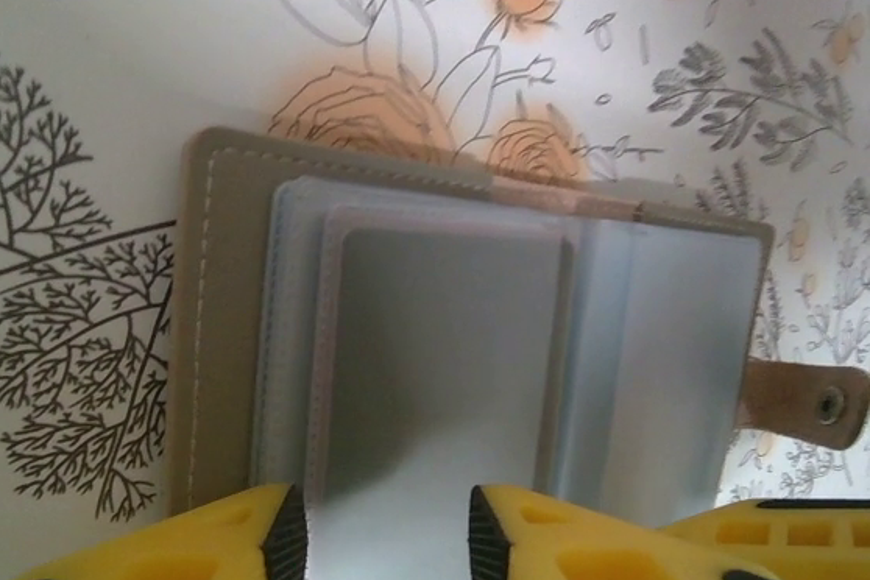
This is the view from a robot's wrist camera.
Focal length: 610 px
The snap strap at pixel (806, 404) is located 13.8 centimetres from the end effector's fingertips.
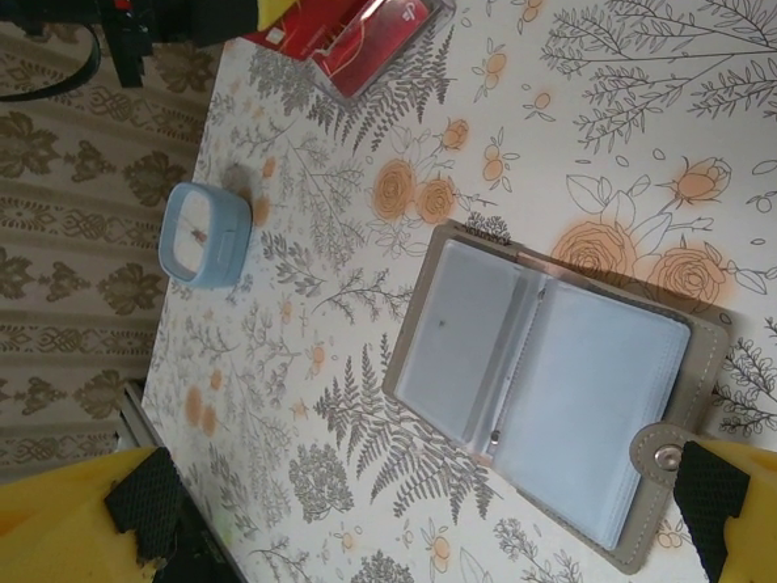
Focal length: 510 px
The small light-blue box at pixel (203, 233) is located 41.4 centimetres from the end effector's fingertips.
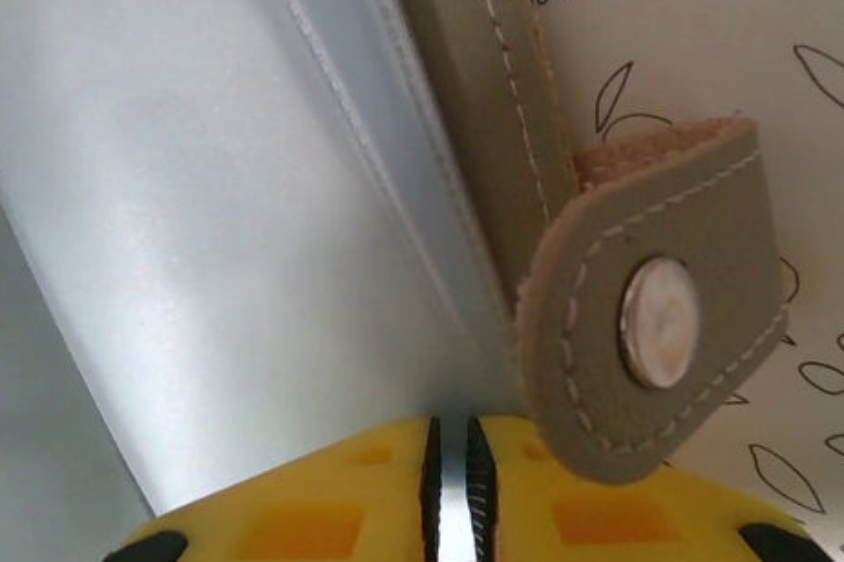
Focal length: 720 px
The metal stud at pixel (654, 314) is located 4.4 centimetres from the end effector's fingertips.
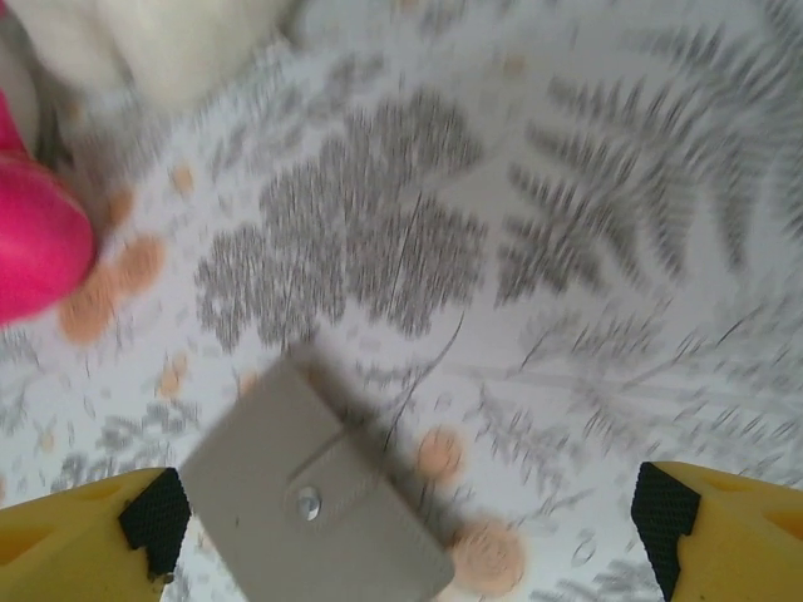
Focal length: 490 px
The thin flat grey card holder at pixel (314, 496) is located 10.5 centimetres from the end effector's fingertips.
